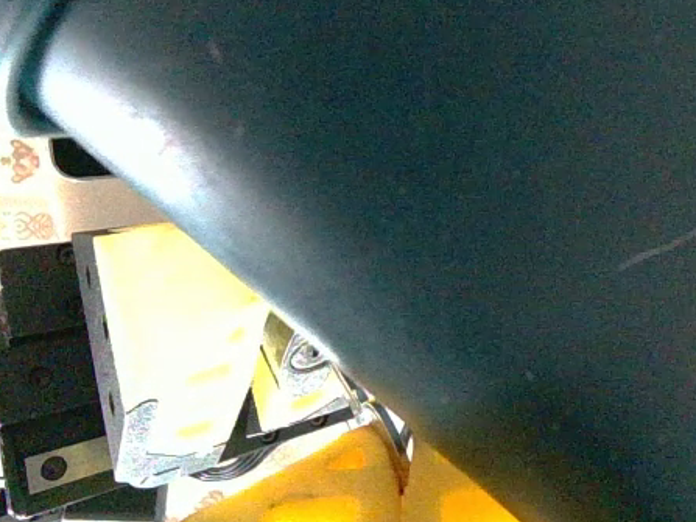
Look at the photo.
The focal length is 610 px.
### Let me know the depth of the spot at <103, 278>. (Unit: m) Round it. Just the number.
0.12

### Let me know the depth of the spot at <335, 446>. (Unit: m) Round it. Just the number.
0.08

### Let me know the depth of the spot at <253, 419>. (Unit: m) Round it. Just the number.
0.16

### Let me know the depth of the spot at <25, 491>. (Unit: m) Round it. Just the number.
0.16

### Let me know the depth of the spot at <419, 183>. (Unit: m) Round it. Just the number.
0.05

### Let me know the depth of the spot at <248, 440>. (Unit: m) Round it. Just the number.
0.17

